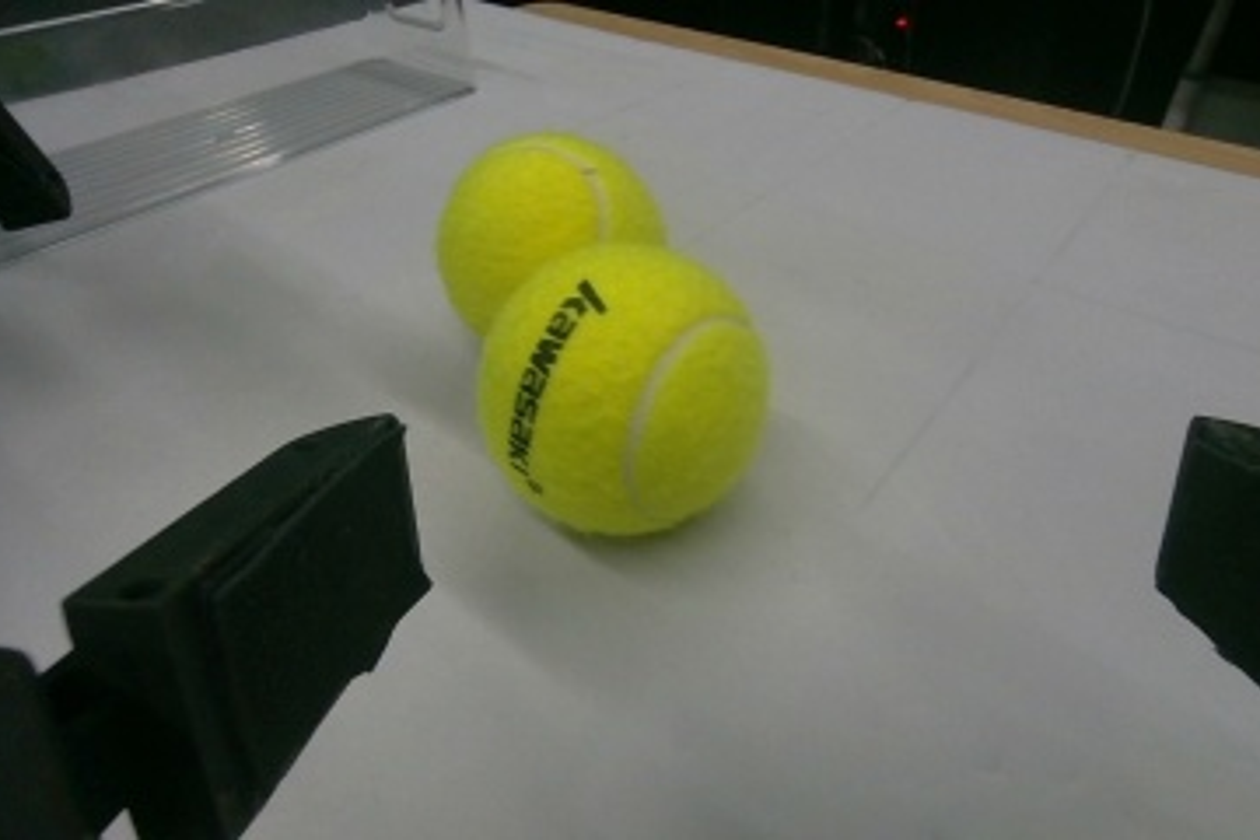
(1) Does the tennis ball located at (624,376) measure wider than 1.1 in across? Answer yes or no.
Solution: yes
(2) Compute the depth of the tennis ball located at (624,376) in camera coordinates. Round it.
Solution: 0.15 m
